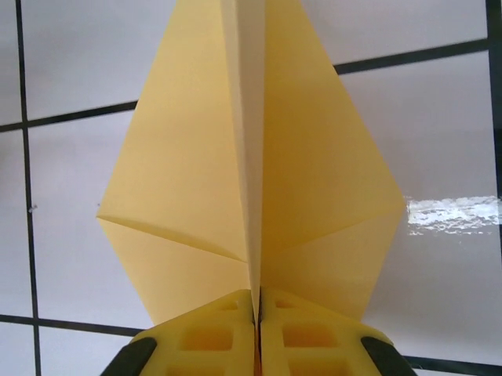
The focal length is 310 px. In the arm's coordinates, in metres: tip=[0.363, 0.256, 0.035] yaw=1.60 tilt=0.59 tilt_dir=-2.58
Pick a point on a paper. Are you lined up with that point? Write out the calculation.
Paper: pixel (241, 180)
Spot straight below the gripper: (271, 292)
Error right in the picture ≈ -0.012 m
Error up in the picture ≈ 0.039 m
Picture right, in the arm's axes = (cos(yaw), sin(yaw)) = (cos(1.60), sin(1.60)) = (-0.029, 1.000)
Picture up, in the arm's axes = (-sin(yaw), cos(yaw)) = (-1.000, -0.029)
Move = error right · picture right + error up · picture up = -0.012 · (-0.029, 1.000) + 0.039 · (-1.000, -0.029) = (-0.039, -0.013) m
Target = tip + move = (0.363, 0.256) + (-0.039, -0.013) = (0.324, 0.243) m
Distance to move = √((-0.039)² + (-0.013)²) = 0.041 m
Lined up (within 0.02 m)? 0.041 ≥ 0.02, so no
